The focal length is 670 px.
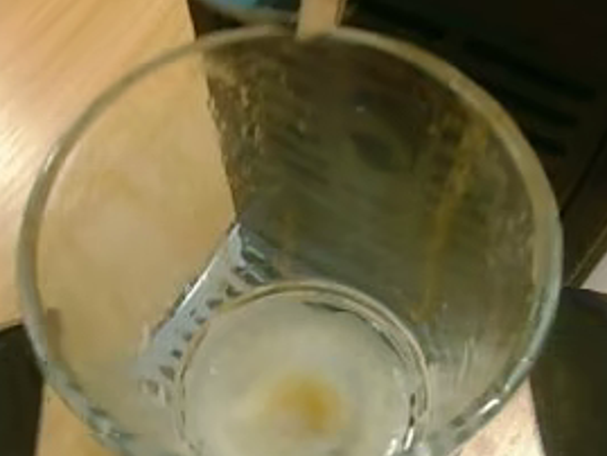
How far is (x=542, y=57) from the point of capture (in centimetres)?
10.0

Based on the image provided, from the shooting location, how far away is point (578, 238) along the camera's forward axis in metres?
0.122

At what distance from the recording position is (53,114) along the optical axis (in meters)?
0.249

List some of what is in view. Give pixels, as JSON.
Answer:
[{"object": "coffee", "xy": [305, 398]}, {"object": "clear glass", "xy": [287, 269]}]

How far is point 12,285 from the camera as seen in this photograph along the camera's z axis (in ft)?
0.691

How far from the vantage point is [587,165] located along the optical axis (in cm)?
10.9

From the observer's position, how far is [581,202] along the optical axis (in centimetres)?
11.6

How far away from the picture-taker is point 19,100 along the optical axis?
0.830 ft

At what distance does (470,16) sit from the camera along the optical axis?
0.331 ft
